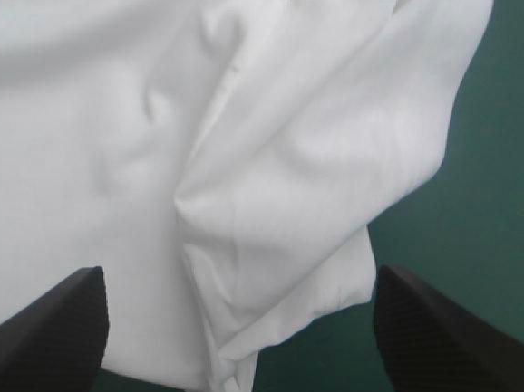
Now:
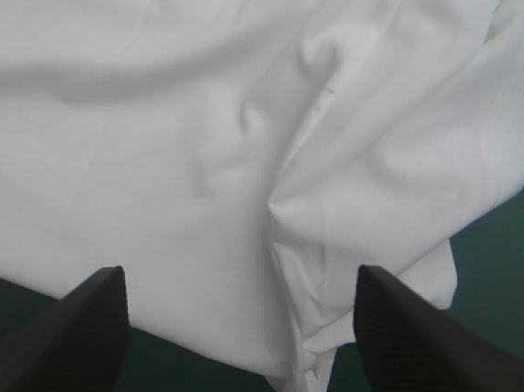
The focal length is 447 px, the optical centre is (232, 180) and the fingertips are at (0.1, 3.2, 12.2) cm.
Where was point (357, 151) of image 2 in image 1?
[267, 137]
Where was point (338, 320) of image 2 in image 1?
[254, 324]
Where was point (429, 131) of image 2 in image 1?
[341, 112]
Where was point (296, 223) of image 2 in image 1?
[205, 219]
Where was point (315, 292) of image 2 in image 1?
[228, 295]
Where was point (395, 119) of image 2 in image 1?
[305, 100]
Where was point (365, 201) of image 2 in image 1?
[277, 192]
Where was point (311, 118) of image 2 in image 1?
[217, 100]
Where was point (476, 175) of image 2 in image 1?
[389, 159]
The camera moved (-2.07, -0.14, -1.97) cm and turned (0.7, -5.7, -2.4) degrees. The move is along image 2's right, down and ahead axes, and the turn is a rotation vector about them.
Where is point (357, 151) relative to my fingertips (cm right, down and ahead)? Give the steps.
Match in image 1: (267, 137)
Lens distortion: small
With the camera's turn undone = (267, 137) rotated by (-0.7, 5.7, 2.4) degrees = (314, 144)
Disparity in x = 314 − 357 = -43 px
Pixels from centre = 314 − 232 = 82 px
Depth = (focal length × move right − pixels from centre × move ahead) ÷ disparity = (447 × (-2.07) − 82 × (-1.97)) ÷ (-43) = (-925.29 − (-161.54)) ÷ (-43) = -763.75 ÷ (-43) = 17.8 cm
Right of the camera = (x − centre x) × depth ÷ focal length = (357 − 232) × 17.8 ÷ 447 = 5.0 cm
Down from the camera = (y − centre y) × depth ÷ focal length = (151 − 180) × 17.8 ÷ 447 = -1.2 cm
From the fingertips = (right, down, depth) − fingertips = (5.0, -1.2, 17.8) − (0.1, 3.2, 12.2) = (4.9, -4.4, 5.6) cm
Between the fingers? no
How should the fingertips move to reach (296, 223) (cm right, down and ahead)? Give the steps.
Match in image 1: (205, 219)
Lens distortion: small
With the camera's turn undone = (205, 219) rotated by (-0.7, 5.7, 2.4) degrees = (248, 224)
Disparity in x = 248 − 296 = -48 px
Pixels from centre = 248 − 232 = 16 px
Depth = (focal length × move right − pixels from centre × move ahead) ÷ disparity = (447 × (-2.07) − 16 × (-1.97)) ÷ (-48) = (-925.29 − (-31.52)) ÷ (-48) = -893.77 ÷ (-48) = 18.6 cm
Right of the camera = (x − centre x) × depth ÷ focal length = (296 − 232) × 18.6 ÷ 447 = 2.7 cm
Down from the camera = (y − centre y) × depth ÷ focal length = (223 − 180) × 18.6 ÷ 447 = 1.8 cm
From the fingertips = (right, down, depth) − fingertips = (2.7, 1.8, 18.6) − (0.1, 3.2, 12.2) = (2.6, -1.4, 6.4) cm
Between the fingers? no
